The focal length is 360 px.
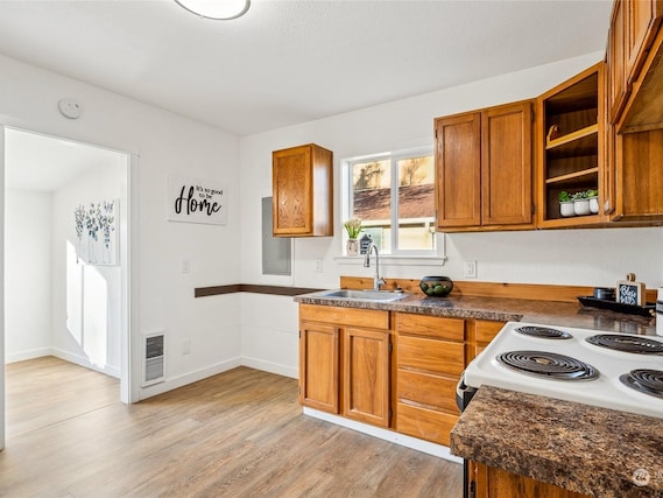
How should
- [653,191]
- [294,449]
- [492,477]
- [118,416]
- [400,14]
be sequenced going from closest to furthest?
[492,477], [653,191], [400,14], [294,449], [118,416]

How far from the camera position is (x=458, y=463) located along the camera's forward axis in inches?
82.7

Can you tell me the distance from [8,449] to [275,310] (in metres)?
2.12

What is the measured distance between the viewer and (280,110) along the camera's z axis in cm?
324

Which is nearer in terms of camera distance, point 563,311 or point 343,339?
point 563,311

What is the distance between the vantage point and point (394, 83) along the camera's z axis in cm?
269

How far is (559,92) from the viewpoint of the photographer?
6.58 ft

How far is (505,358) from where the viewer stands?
107cm

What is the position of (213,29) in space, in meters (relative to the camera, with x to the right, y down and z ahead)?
(-0.67, -1.25, 2.06)

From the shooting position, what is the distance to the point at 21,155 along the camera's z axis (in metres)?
3.56

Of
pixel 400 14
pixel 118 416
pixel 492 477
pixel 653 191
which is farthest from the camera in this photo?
pixel 118 416

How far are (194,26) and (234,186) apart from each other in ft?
6.68

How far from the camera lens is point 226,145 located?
3.89 m

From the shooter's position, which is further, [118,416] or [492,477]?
[118,416]

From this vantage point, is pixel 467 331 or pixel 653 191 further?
pixel 467 331

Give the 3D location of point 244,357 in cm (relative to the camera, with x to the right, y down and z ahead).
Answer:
(-96, 120, 397)

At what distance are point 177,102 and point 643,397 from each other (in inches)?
137

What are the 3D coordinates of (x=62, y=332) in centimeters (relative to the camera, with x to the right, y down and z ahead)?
(-315, 98, 432)

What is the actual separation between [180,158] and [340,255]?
1.78 metres

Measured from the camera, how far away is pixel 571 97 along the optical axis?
6.72 ft

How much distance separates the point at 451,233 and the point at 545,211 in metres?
0.70

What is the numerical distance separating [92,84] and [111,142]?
0.43m

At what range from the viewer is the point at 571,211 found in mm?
1990
